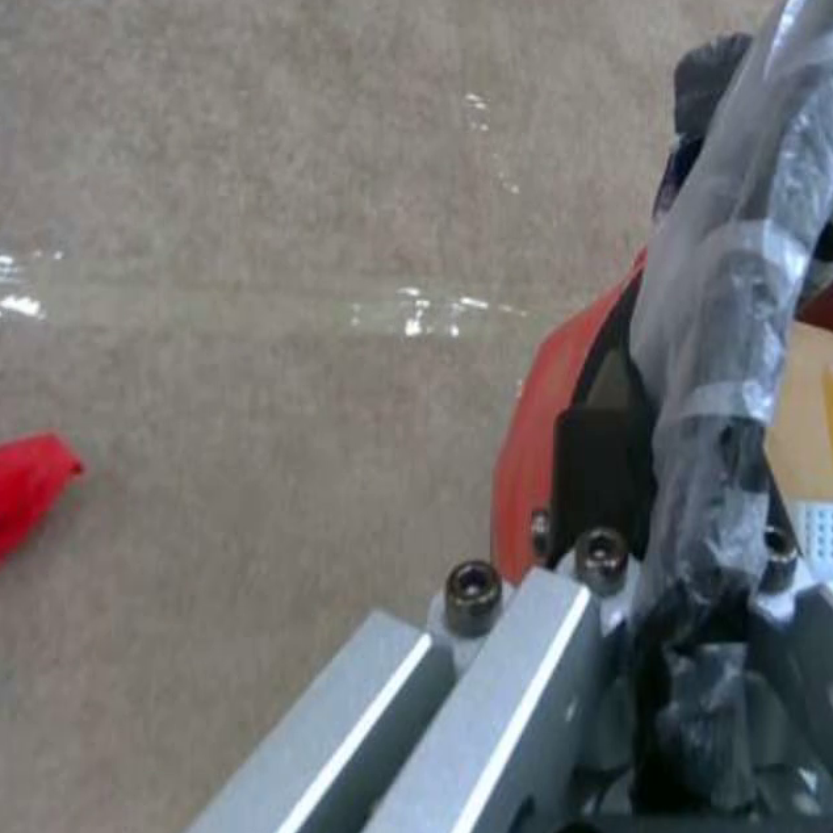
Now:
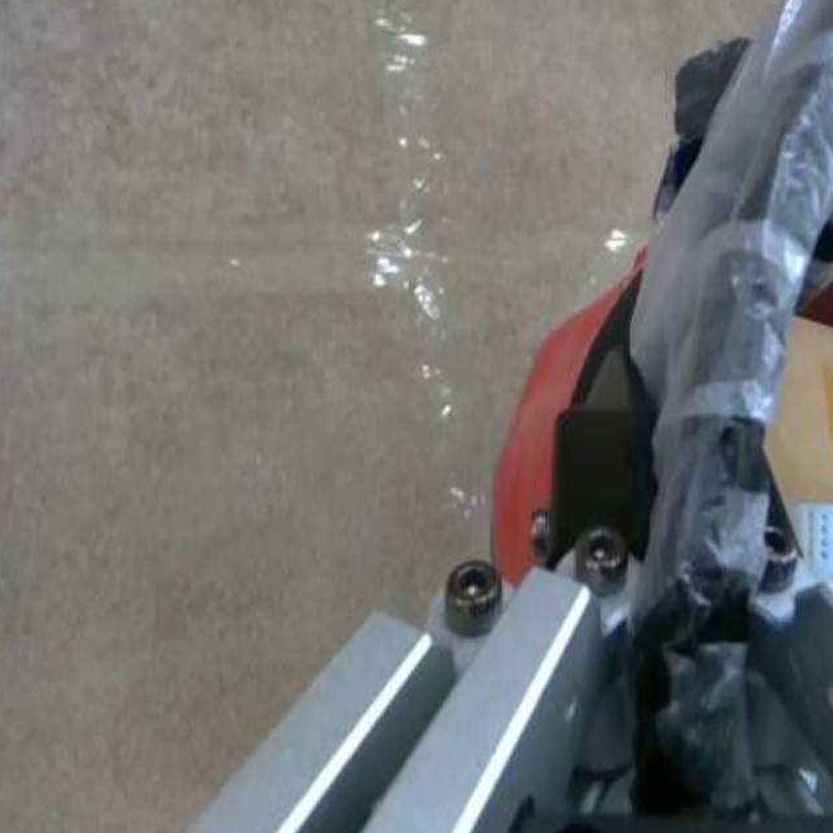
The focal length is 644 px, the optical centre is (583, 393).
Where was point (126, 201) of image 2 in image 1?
[270, 253]
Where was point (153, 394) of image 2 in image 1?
[290, 414]
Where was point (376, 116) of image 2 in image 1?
[470, 191]
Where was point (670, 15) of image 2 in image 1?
hidden
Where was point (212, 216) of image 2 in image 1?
[337, 268]
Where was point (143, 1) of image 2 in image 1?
[284, 91]
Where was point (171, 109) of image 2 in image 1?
[305, 179]
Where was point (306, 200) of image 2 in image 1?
[413, 259]
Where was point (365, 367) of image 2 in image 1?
[462, 402]
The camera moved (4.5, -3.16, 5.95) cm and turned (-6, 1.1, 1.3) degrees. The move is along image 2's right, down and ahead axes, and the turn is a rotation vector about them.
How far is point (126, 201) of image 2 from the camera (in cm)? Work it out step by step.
Match in image 1: (270, 253)
Lens distortion: small, but non-square pixels can throw off triangulation
Depth ~ 41.1 cm
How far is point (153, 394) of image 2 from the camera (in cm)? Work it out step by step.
Match in image 1: (290, 414)
Lens distortion: small
Without the rotation = (290, 414) rotated by (6, -1.1, -1.3) degrees = (274, 353)
Disparity in x = 274 - 153 = 121 px
Pixels from centre = 274 - 583 = -309 px
Depth = (focal length * move right - pixels from centre * move ahead) / disparity = (644 * 4.5 - (-309) * 5.95) / 121 = (2898 - (-1838.55)) / 121 = 4736.55 / 121 = 39.1 cm
